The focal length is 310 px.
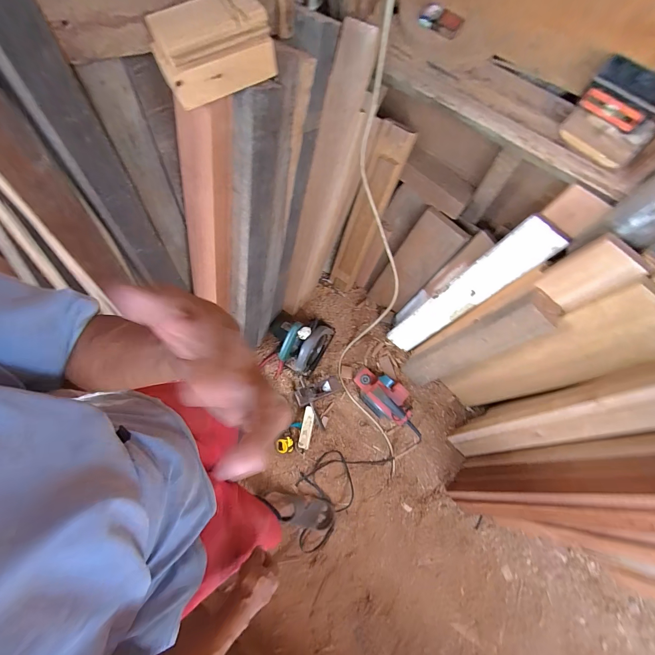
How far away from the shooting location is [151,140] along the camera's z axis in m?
0.645

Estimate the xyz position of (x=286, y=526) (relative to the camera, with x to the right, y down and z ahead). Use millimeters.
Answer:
(-149, 730, 1129)

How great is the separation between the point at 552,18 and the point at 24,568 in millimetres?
1132

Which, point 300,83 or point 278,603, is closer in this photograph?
point 300,83

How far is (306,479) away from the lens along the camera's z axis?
114.9 cm

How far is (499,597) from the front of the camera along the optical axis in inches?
41.50

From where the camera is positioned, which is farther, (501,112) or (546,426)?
(546,426)

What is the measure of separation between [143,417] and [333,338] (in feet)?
2.785

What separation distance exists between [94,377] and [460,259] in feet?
3.425

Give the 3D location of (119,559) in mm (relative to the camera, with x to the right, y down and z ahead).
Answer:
(-199, 221, 294)

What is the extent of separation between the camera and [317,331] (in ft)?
3.732

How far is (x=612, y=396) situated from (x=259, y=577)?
82.0 cm

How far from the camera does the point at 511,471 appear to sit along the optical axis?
940mm

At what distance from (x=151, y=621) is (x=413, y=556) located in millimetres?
953

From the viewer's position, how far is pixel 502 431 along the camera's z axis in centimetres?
96.3

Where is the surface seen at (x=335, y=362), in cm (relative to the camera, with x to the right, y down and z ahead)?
(3.2, 14.4, 126.8)

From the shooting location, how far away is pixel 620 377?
2.367 ft

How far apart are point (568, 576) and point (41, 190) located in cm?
181.6

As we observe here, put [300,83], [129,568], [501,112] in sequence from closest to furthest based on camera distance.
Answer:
[129,568], [300,83], [501,112]

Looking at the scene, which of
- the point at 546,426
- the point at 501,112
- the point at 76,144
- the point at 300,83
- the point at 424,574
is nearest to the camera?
the point at 76,144

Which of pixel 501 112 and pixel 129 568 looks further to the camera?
pixel 501 112

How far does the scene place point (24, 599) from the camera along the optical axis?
7.67 inches

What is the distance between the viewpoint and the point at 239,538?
25.20 inches
